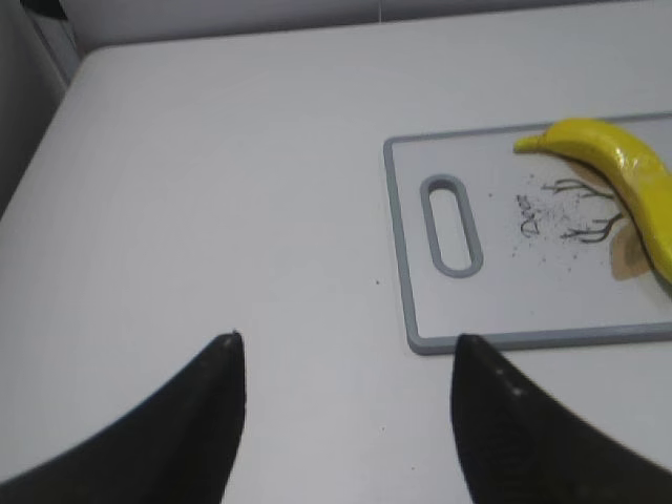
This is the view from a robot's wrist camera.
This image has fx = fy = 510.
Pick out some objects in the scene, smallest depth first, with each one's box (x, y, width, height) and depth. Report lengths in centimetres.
1. white cutting board: [384, 114, 288, 240], 39.1 cm
2. yellow banana: [514, 119, 158, 165], 41.1 cm

